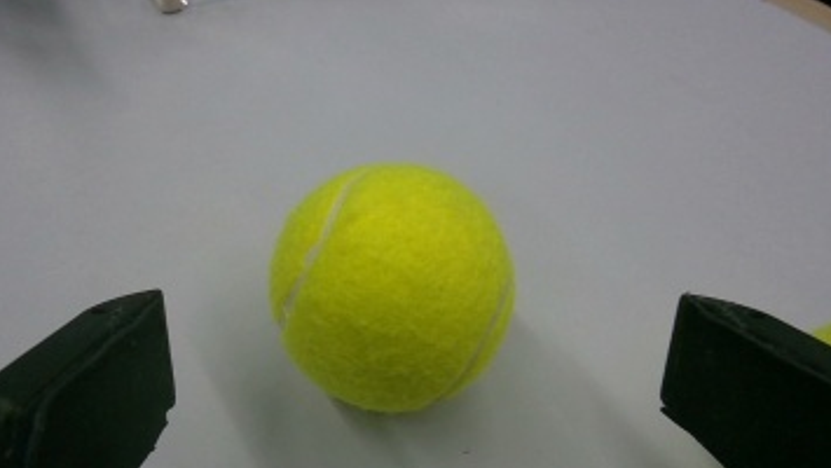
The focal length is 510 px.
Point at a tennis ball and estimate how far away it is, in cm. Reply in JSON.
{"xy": [394, 284], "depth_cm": 11.0}
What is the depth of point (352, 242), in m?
0.112
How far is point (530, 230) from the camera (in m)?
0.202
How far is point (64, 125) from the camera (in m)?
0.214
